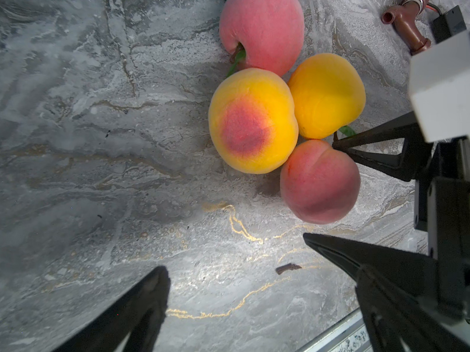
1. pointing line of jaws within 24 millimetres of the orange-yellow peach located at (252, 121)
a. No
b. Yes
a
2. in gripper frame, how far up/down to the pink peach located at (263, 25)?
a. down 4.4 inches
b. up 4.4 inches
b
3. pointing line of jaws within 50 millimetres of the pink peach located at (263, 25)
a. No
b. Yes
a
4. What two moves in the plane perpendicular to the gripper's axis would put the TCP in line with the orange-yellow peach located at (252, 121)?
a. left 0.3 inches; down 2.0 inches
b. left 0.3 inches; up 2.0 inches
b
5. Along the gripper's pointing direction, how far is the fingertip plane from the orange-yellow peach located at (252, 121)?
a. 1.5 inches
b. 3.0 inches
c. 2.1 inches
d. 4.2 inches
b
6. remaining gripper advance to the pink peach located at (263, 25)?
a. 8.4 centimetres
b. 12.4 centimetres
b
